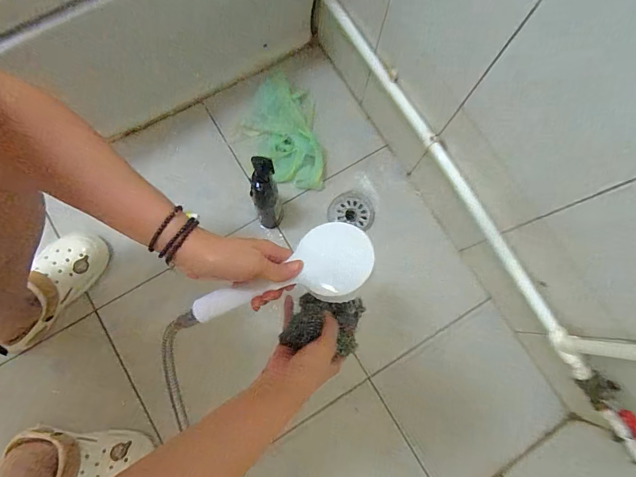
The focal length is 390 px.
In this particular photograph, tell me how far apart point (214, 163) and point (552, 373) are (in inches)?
31.05

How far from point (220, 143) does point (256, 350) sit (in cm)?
43.4

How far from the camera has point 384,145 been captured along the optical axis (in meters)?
0.830

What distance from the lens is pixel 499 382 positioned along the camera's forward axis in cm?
77.2

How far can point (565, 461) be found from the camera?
0.673m

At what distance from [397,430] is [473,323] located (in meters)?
0.261

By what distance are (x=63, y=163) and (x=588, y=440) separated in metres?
0.889

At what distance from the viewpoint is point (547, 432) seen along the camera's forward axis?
0.736 m

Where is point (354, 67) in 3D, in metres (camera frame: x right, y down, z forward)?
(0.075, -0.356, 0.806)

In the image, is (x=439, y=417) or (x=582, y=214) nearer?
(x=582, y=214)

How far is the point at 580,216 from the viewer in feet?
1.585

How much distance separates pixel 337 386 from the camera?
0.766m

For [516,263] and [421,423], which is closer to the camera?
[516,263]

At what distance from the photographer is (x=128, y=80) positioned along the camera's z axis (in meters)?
0.673

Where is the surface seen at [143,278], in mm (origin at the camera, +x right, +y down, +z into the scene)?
(-359, 82, 797)

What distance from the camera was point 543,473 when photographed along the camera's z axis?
0.674 metres

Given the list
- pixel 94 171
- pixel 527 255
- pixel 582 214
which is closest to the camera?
pixel 94 171

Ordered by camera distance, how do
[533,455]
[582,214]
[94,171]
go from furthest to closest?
[533,455] → [582,214] → [94,171]

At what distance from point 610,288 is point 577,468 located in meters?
0.350

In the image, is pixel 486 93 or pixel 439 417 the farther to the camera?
pixel 439 417

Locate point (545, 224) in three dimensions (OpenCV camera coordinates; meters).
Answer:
(0.319, -0.019, 0.542)

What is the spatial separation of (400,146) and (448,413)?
22.03 inches

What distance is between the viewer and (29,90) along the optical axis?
0.312 metres
